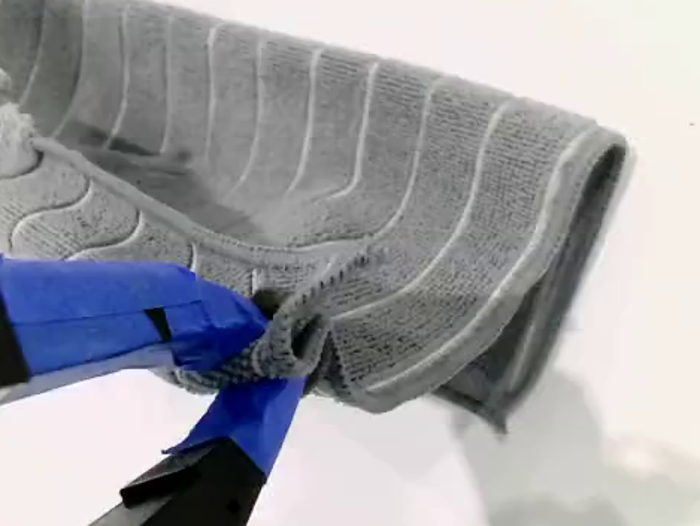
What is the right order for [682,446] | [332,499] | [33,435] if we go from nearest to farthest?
[682,446], [332,499], [33,435]

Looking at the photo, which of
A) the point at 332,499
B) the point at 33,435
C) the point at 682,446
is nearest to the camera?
the point at 682,446

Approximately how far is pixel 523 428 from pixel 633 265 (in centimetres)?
5.9

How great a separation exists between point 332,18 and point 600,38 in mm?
93

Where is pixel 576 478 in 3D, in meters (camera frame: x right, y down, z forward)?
(0.067, 0.064, 0.198)

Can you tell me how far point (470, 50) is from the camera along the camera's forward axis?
0.21 m

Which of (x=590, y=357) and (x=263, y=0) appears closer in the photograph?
(x=590, y=357)

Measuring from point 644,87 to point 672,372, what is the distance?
7.9 cm

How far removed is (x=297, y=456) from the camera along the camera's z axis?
254mm

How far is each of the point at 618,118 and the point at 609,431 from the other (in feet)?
0.29

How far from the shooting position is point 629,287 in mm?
190

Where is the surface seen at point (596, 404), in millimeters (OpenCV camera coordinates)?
(71, 41, 195)

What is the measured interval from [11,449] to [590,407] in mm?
317

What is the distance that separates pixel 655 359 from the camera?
0.19 meters

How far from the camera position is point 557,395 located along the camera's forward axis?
0.657 feet

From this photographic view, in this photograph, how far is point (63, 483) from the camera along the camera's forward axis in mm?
342

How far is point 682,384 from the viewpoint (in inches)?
7.16

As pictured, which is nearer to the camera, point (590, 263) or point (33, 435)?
point (590, 263)

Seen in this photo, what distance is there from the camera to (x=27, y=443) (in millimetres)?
360

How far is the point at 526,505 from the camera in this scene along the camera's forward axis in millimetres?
206

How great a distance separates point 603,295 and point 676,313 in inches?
0.76

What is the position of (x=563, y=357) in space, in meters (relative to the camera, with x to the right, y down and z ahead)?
(0.063, 0.028, 0.199)
